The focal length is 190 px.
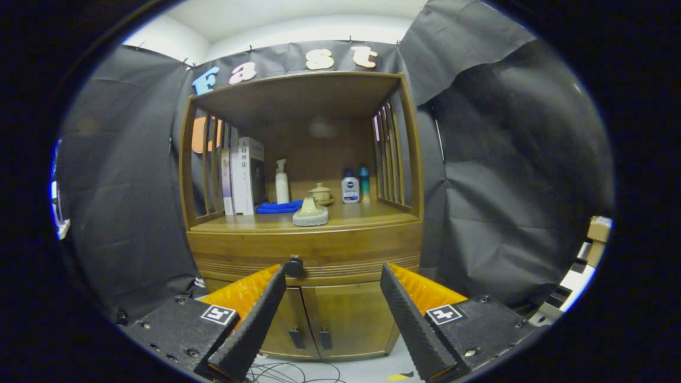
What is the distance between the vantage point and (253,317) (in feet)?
0.215

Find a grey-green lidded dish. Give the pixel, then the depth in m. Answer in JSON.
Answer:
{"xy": [311, 214], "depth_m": 0.382}

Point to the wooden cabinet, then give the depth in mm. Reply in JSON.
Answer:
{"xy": [304, 255], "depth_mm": 362}

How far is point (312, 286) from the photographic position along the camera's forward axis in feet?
1.211

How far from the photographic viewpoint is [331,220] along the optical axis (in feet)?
1.427

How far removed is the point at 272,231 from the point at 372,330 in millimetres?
444

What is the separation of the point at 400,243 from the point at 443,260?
743mm

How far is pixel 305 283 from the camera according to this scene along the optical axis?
0.366 metres

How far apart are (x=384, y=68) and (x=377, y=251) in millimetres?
1287

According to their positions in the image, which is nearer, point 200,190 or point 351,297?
point 351,297

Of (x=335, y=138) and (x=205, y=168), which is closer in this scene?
(x=205, y=168)

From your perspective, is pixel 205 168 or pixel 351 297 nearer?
pixel 351 297

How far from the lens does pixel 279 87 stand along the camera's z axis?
0.401 m

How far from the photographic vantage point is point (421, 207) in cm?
36.9

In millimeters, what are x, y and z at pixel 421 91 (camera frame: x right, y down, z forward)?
(474, -662, 874)

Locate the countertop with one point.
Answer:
[360, 215]

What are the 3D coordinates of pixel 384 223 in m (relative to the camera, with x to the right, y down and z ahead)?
(0.092, 0.075, 0.381)

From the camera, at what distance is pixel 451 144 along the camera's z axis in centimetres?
86.4

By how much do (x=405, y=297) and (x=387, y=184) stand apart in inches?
20.82

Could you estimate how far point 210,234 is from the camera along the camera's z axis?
344 mm
